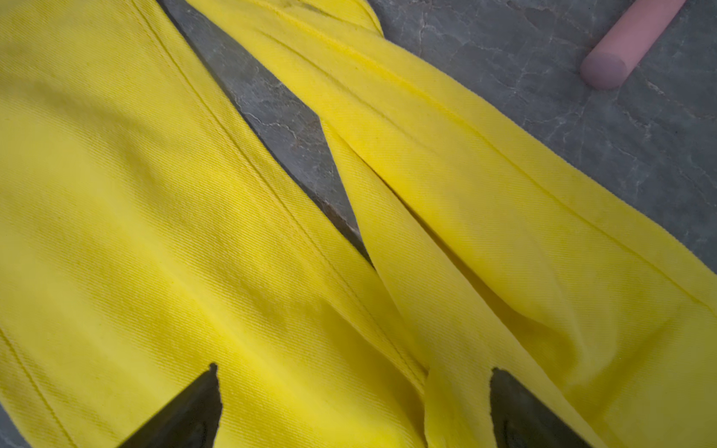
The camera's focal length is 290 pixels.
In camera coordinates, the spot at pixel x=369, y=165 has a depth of 0.176 meters.
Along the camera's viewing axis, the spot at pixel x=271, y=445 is 0.157 meters out.
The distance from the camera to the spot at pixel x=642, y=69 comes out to 0.203 meters.
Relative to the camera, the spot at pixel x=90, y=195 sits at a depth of 0.166 meters.
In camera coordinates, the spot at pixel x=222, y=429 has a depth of 0.155 meters.
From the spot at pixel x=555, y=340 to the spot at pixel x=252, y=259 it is 0.182 meters.
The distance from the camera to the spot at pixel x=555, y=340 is 0.170 meters.
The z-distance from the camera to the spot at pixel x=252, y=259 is 0.167 meters.
